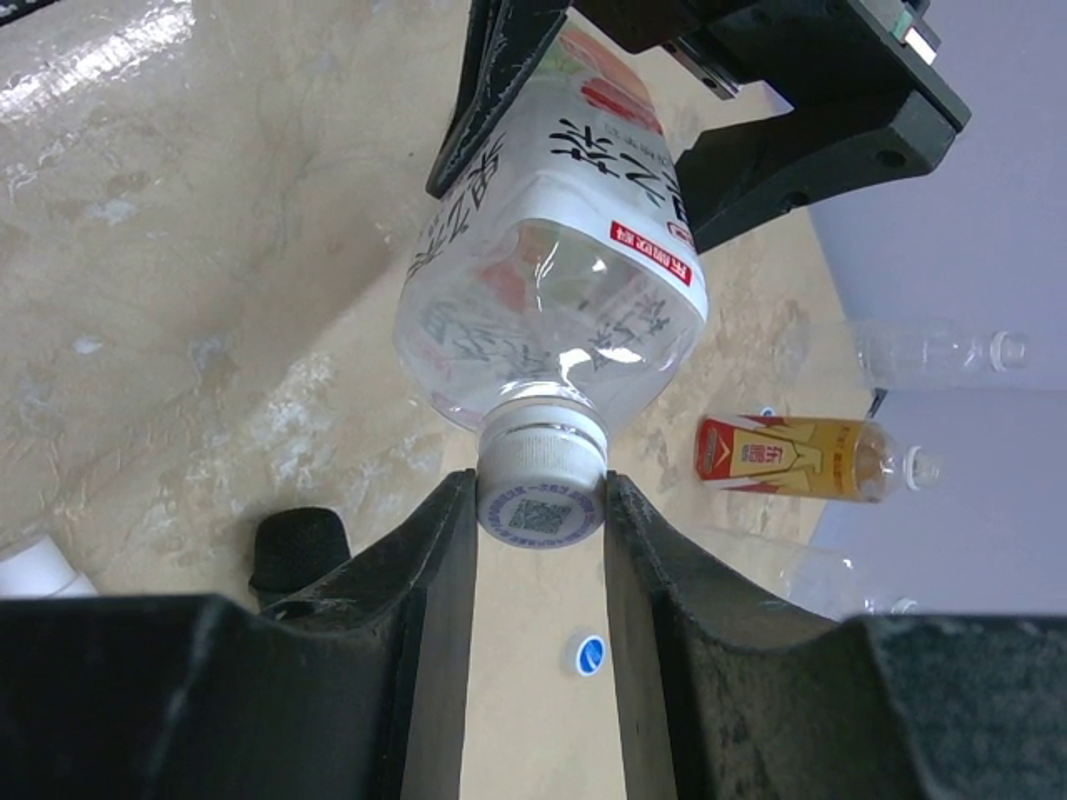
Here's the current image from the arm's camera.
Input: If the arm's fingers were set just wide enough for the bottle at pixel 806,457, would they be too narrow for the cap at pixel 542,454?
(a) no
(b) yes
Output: a
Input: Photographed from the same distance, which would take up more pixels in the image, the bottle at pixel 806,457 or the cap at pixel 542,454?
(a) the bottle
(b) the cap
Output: a
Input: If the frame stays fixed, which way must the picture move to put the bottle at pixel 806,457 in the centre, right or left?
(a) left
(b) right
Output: a
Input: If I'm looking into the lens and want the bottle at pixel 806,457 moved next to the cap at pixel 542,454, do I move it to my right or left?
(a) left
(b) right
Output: b
